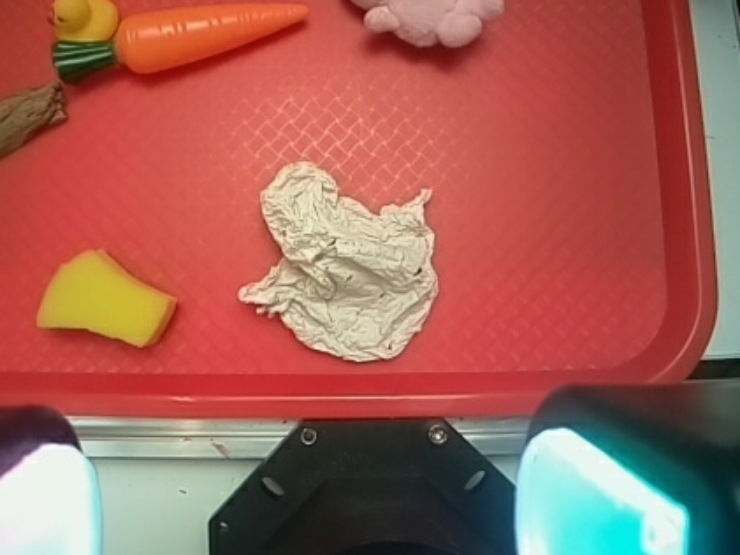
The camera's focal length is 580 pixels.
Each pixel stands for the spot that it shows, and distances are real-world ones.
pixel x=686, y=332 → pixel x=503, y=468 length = 11cm.
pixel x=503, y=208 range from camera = 30cm.
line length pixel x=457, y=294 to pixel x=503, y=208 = 5cm.
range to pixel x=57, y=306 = 25cm.
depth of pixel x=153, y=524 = 28cm.
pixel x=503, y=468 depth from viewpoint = 29cm.
